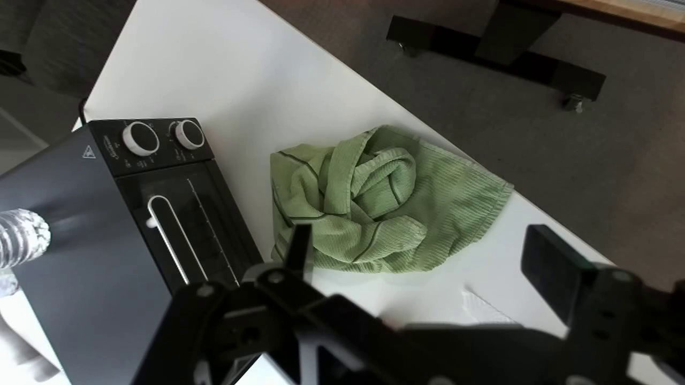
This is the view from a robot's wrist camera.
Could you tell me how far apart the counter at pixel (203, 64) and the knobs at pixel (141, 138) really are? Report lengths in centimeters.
They're about 19.9 cm apart.

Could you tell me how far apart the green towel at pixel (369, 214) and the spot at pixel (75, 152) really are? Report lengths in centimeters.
They're about 38.0 cm apart.

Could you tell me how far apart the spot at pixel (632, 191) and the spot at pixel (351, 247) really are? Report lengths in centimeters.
They're about 108.0 cm apart.

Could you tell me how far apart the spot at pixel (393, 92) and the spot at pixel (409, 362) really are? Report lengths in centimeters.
They're about 129.5 cm apart.

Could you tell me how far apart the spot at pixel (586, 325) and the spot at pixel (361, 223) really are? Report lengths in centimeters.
They're about 49.7 cm apart.

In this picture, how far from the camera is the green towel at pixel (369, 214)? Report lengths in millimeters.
583 mm.

